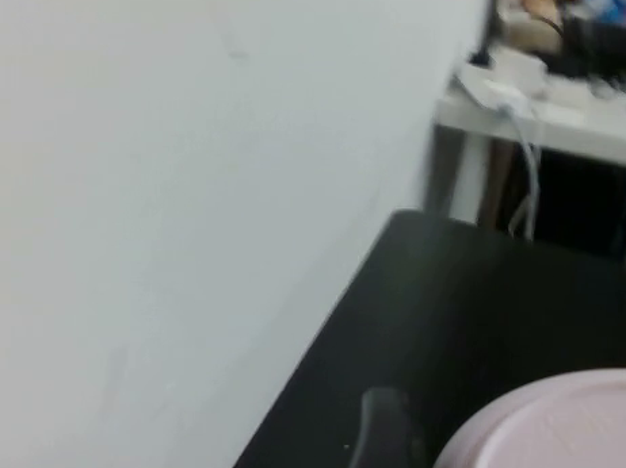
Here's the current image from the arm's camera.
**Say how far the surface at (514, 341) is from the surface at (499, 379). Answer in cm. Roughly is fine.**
Roughly 6 cm.

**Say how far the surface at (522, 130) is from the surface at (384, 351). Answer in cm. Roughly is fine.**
Roughly 33 cm.

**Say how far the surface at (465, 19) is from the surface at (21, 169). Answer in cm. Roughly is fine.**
Roughly 64 cm.

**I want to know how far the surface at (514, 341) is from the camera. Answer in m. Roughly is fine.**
Roughly 0.69 m.

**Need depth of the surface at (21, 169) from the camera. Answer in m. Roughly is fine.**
Roughly 0.22 m.

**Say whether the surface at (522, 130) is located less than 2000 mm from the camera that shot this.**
Yes.

